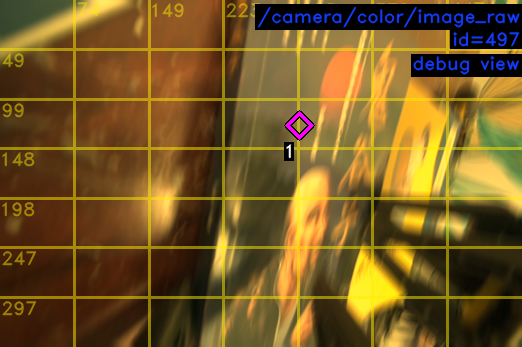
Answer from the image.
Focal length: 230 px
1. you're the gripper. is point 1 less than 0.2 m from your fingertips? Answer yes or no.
yes
